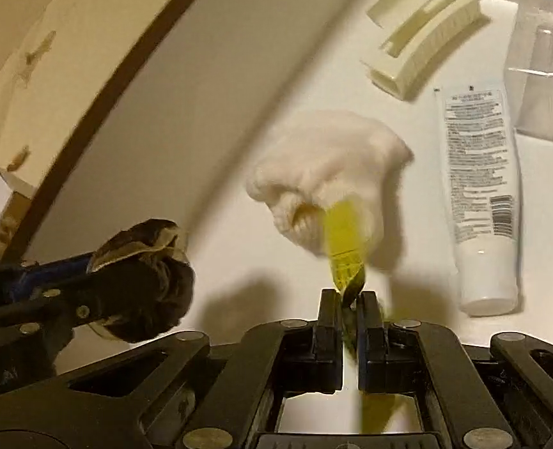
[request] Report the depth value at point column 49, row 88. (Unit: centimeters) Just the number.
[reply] 109.5
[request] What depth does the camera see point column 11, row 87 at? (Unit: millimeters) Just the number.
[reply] 1234
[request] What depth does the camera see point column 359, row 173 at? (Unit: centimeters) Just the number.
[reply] 22.8
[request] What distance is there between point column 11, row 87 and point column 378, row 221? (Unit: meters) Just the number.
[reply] 1.376
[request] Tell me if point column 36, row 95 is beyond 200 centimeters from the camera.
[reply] No.
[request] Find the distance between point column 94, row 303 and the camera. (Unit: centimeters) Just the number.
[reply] 17.8
